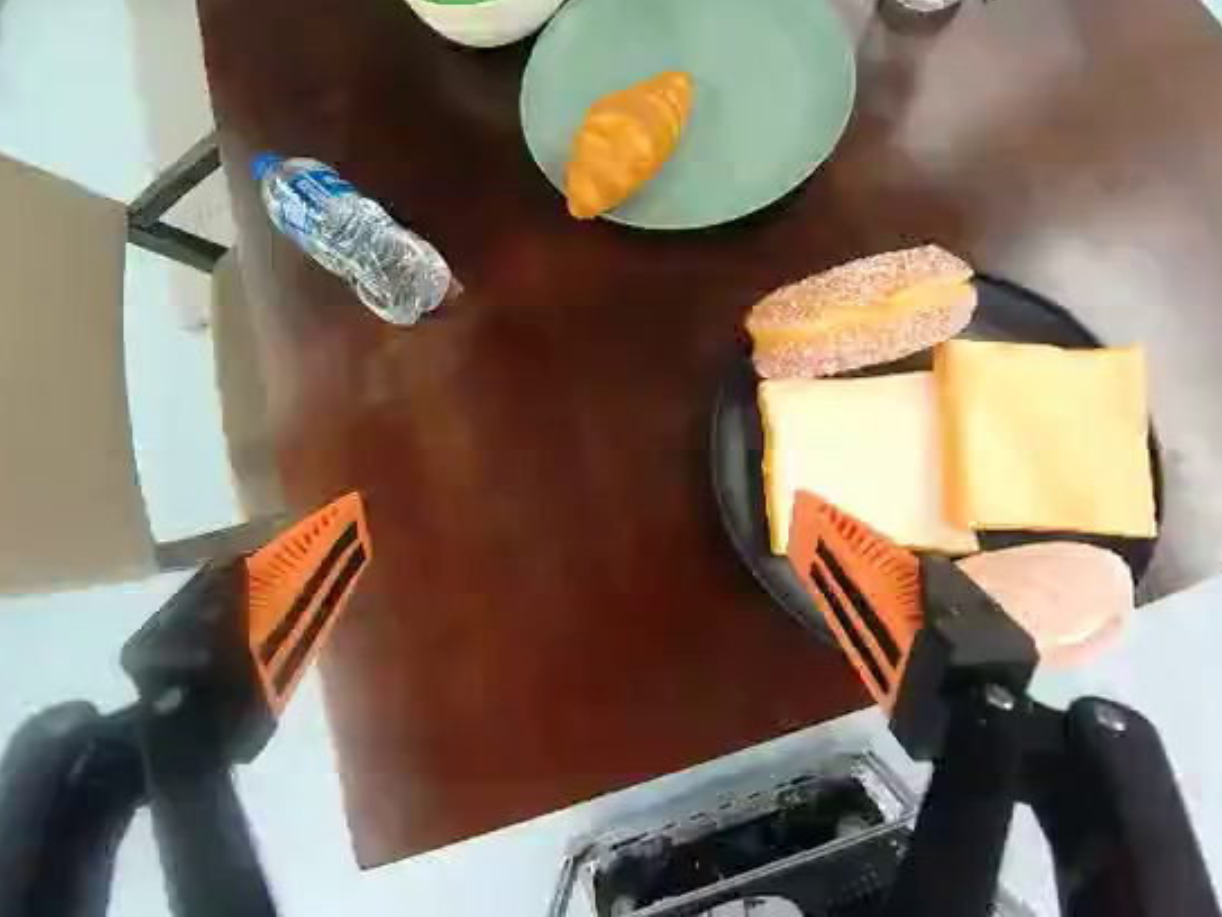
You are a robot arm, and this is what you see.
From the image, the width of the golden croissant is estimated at 6.3 cm.
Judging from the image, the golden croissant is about 12.0 cm long.
